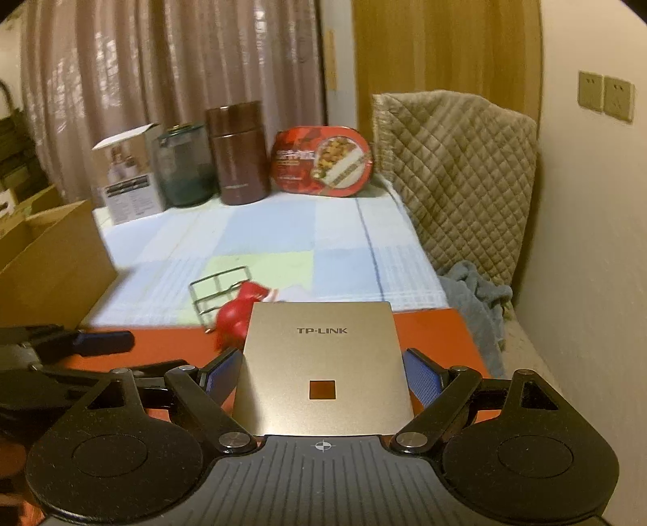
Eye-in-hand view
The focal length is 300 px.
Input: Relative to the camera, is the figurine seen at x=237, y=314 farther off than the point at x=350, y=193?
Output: no
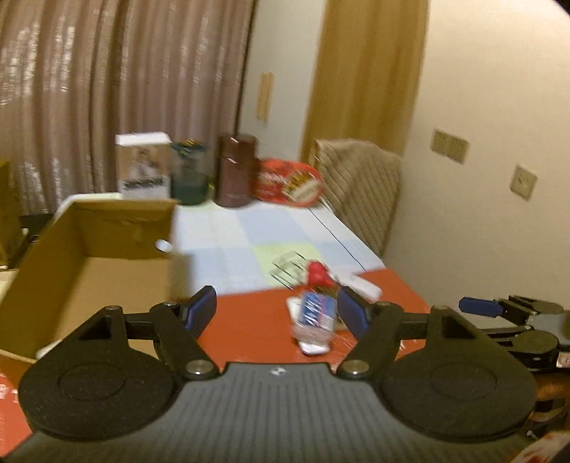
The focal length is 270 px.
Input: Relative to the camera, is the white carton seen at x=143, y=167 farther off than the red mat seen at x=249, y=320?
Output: yes
